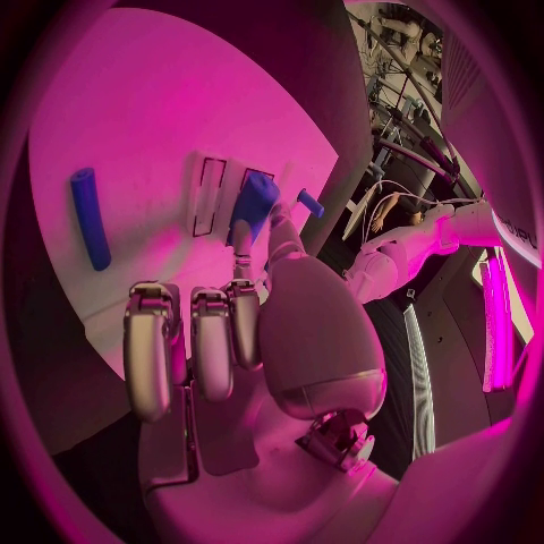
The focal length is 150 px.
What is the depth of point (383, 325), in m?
1.440
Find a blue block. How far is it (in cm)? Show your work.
Position in the image: (253, 204)
Edge pixels: (237, 201), (269, 212)
Span in pixels = √((269 − 237)² + (212 − 201)²) = 34 px
Actual span ≈ 2.9 cm
Depth = focal length × actual span ÷ span in pixels = 150 × 2.9 ÷ 34 = 12.8 cm
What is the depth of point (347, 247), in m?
2.150
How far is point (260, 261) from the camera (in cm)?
26.7
